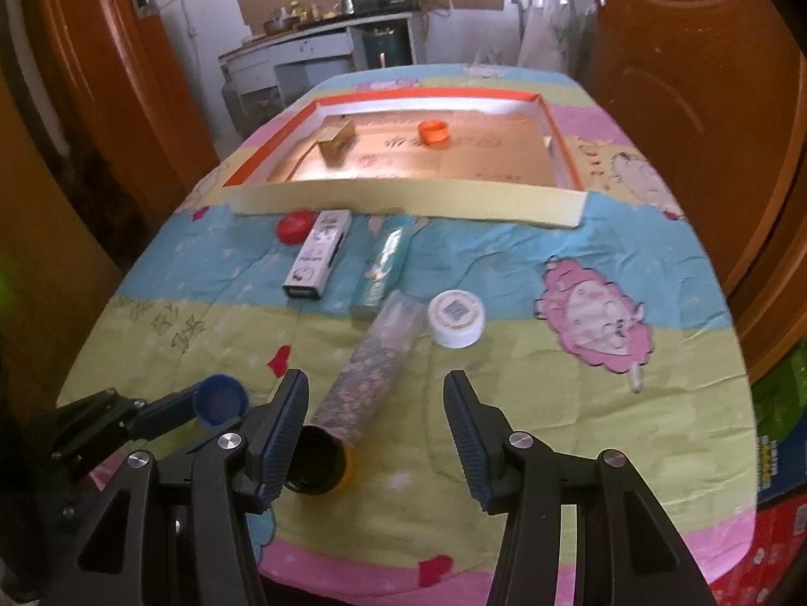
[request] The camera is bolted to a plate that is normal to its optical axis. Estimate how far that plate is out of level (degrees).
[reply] 37 degrees
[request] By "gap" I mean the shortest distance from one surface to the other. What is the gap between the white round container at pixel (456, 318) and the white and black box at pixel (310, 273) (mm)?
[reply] 68 millimeters
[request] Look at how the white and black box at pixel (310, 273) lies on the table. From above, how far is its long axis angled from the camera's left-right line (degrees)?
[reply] 80 degrees
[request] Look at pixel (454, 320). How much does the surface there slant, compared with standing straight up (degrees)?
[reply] 89 degrees
